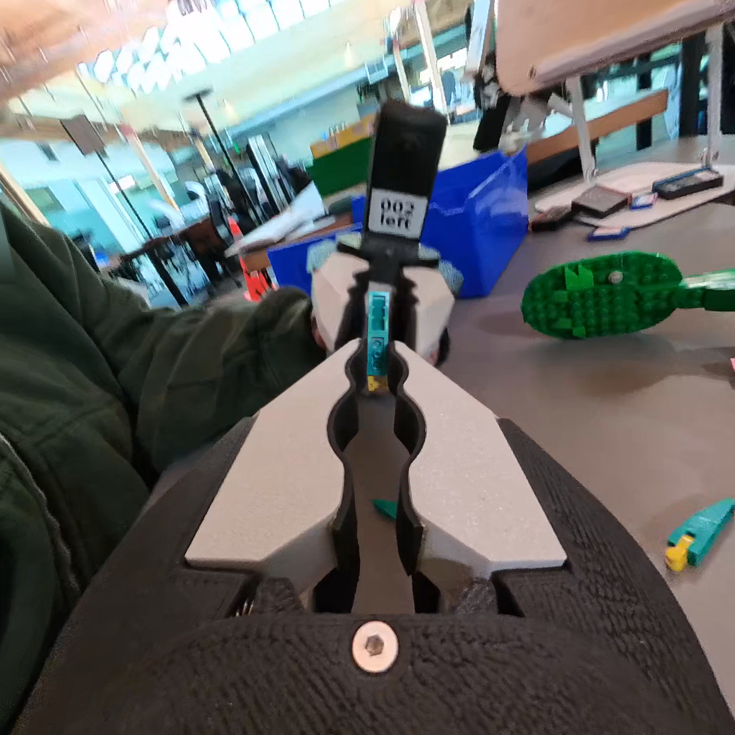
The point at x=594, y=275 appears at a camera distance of 24.7 centimeters.
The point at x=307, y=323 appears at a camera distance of 32.8 centimeters.
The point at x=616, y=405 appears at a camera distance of 22.2 centimeters.
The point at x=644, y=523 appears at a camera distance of 16.3 centimeters.
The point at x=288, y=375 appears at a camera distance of 34.3 centimeters.
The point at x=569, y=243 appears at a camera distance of 43.6 centimeters.
